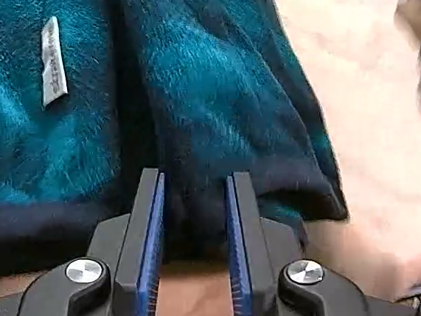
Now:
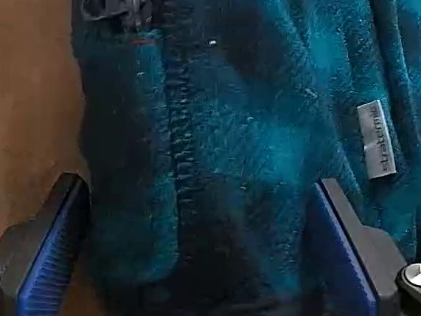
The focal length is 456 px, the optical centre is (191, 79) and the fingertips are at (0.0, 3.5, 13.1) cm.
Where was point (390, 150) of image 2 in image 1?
[61, 68]
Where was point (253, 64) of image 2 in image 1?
out of view
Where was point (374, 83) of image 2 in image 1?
[62, 6]
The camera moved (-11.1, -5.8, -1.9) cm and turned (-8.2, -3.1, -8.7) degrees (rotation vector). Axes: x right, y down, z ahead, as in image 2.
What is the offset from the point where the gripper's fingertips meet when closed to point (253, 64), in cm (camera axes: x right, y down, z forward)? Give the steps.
Match in image 1: out of view, so can't triangulate
Estimated depth ≈ 11.2 cm
Right of the camera = (x − centre x) × depth ÷ focal length = (253 − 191) × 11.2 ÷ 456 = 1.5 cm
Down from the camera = (y − centre y) × depth ÷ focal length = (64 − 79) × 11.2 ÷ 456 = -0.4 cm
Offset = (right, down, depth) − fingertips = (1.5, -0.4, 11.2) − (0.0, 3.5, 13.1) = (1.5, -3.9, -1.9) cm
Would closing now pinch that exact spot? no
